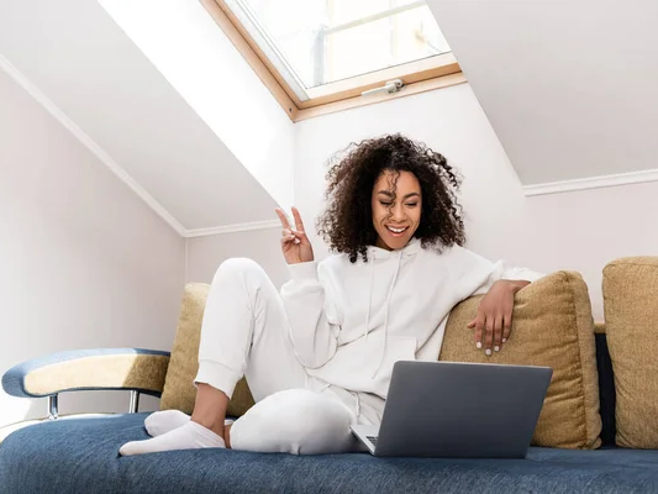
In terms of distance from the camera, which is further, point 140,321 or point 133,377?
point 140,321

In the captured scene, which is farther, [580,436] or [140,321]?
[140,321]

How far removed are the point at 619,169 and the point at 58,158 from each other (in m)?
1.93

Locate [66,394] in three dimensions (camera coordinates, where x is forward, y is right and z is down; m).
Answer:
(2.61, -0.95, 0.53)

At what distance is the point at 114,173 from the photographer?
2847 millimetres

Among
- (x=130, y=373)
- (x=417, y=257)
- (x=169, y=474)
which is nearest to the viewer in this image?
(x=169, y=474)

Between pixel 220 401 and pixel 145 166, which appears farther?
pixel 145 166

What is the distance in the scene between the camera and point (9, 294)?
2456 millimetres

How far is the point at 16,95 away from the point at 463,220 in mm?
1623

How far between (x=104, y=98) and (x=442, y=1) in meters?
1.27

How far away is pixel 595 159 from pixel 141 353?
151 centimetres

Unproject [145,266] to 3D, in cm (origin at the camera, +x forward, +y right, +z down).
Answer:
(293, -75, 8)

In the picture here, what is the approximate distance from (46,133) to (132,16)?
65 cm

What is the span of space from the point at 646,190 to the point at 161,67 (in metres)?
1.53

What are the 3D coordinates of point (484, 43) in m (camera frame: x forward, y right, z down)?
(1.91, 0.42, -0.54)

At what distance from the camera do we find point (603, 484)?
2.87ft

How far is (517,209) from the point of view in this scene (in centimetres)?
219

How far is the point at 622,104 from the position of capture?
1873mm

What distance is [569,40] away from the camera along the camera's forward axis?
1799mm

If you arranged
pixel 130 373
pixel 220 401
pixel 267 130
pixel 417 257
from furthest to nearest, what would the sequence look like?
pixel 267 130 > pixel 130 373 > pixel 417 257 > pixel 220 401

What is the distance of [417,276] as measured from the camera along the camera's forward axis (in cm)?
181

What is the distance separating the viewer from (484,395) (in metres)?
1.09

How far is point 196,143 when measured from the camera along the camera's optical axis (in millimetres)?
2569
